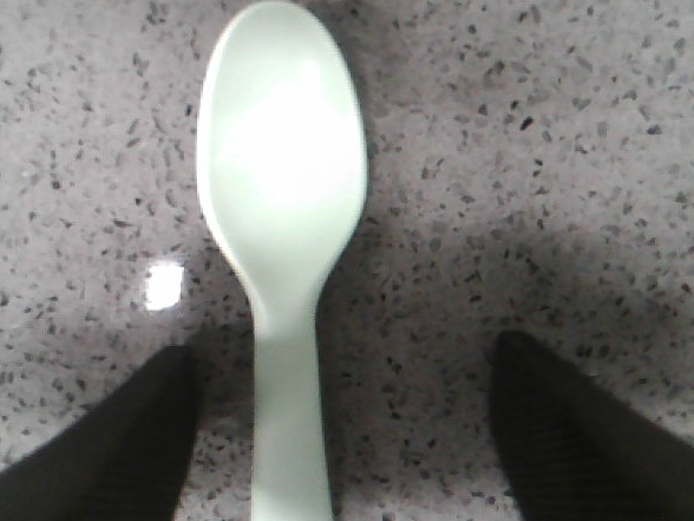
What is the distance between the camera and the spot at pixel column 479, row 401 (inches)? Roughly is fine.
5 inches.
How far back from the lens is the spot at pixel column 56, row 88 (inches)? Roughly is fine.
5 inches from the camera.
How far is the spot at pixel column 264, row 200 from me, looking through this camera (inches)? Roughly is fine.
Around 4 inches.
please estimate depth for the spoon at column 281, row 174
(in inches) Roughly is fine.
Roughly 4 inches.
